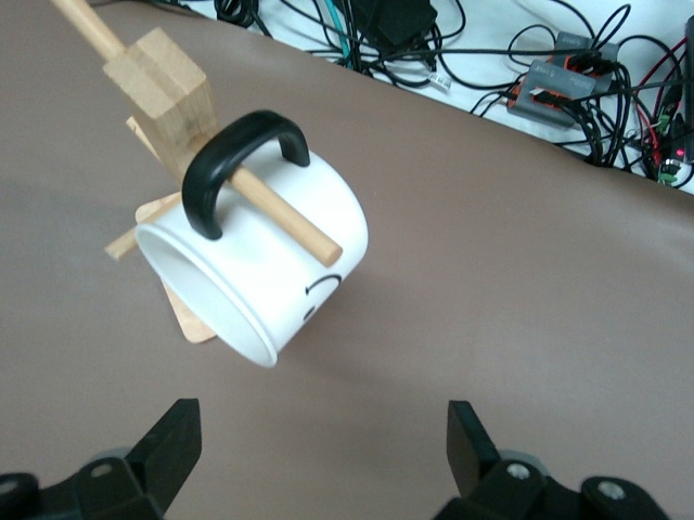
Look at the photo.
The straight-line distance between the gripper tips and the cup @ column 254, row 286 is 6.4 centimetres.
